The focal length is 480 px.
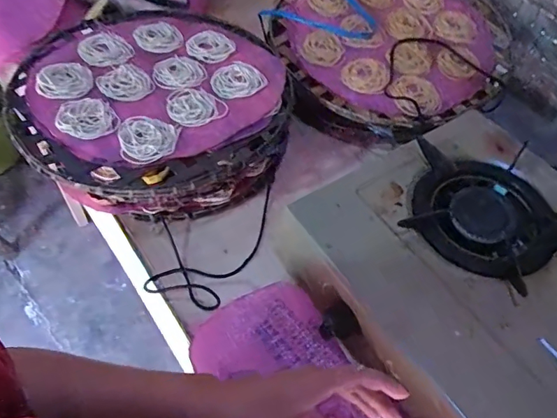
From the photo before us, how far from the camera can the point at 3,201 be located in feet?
6.28

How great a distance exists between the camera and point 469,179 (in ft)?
2.07

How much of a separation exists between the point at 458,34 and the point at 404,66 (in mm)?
163

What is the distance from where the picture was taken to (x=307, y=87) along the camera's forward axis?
0.77 metres

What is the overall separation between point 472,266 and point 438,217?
0.07 metres

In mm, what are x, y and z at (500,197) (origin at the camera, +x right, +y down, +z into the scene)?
(282, -15, 614)

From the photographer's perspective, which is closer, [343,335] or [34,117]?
[343,335]

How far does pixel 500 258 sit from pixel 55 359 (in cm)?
47.9

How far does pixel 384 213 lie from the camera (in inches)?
22.96

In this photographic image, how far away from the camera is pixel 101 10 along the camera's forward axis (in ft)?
3.03

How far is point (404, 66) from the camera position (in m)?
0.79

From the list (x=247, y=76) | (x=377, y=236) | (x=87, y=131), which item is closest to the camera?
(x=377, y=236)

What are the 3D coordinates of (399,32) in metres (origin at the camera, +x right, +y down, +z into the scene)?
(0.216, -0.315, 0.859)

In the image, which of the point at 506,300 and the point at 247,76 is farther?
the point at 247,76

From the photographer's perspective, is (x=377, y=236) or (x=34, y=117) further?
(x=34, y=117)

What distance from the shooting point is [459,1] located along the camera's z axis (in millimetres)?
912

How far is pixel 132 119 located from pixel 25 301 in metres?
1.23

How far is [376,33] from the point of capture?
847 mm

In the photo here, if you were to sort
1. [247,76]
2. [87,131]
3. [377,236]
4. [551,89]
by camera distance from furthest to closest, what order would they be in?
1. [551,89]
2. [247,76]
3. [87,131]
4. [377,236]

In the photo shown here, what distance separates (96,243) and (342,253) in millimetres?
1444

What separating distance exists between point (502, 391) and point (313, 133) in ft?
1.52

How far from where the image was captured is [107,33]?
780mm

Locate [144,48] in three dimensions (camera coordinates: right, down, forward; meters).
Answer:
(-0.221, -0.264, 0.790)
